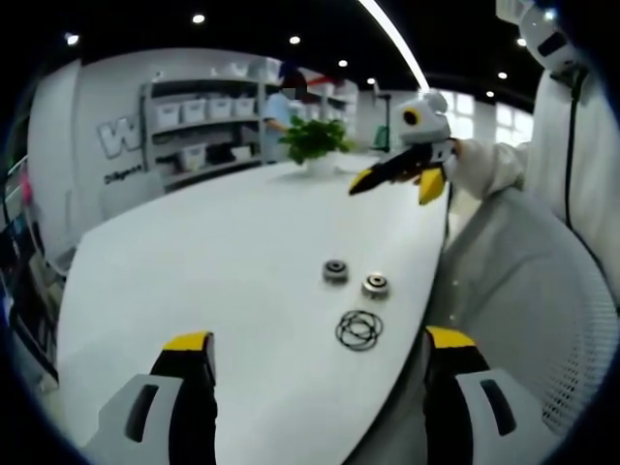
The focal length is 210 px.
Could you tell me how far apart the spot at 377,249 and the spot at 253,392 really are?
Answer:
Around 32.6 cm
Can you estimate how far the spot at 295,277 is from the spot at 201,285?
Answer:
Around 15.9 cm
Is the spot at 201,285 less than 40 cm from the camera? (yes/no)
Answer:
Yes
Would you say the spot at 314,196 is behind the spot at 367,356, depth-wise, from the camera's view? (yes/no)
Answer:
Yes
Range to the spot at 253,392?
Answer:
Around 15.6 cm
